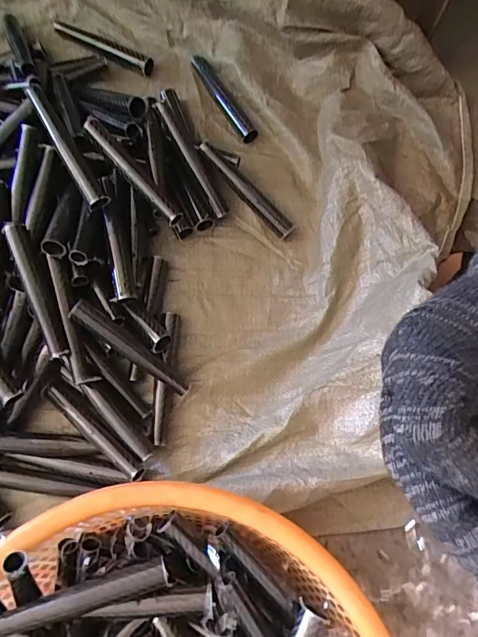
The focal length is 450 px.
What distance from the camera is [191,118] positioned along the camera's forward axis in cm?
59.2

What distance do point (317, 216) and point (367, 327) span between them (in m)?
0.170

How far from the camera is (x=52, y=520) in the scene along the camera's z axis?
37.4cm

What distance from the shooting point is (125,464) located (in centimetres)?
45.6

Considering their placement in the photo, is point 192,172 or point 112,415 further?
point 192,172

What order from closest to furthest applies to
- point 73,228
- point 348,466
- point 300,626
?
point 300,626 < point 348,466 < point 73,228

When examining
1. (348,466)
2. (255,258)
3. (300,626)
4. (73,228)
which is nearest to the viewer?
(300,626)

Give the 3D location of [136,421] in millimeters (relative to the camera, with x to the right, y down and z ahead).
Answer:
(-113, 113, 491)

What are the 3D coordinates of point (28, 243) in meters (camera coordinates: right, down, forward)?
(-0.223, -0.079, 0.475)

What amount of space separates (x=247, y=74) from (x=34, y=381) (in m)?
0.460

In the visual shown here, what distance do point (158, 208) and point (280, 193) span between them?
165 mm

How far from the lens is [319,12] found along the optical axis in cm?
53.3

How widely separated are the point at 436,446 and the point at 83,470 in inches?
16.44

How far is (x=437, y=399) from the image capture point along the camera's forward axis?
16.1 cm

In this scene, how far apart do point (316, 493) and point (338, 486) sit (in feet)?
0.077

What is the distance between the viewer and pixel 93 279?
0.501 metres

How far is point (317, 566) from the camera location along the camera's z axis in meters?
0.368

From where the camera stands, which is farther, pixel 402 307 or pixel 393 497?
pixel 393 497

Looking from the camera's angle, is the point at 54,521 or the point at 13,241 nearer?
the point at 54,521

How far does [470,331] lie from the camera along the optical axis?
0.169 metres

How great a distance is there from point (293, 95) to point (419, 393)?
1.776 feet

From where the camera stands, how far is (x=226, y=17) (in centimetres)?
56.7

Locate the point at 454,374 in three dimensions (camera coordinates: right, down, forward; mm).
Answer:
(78, 21, 163)
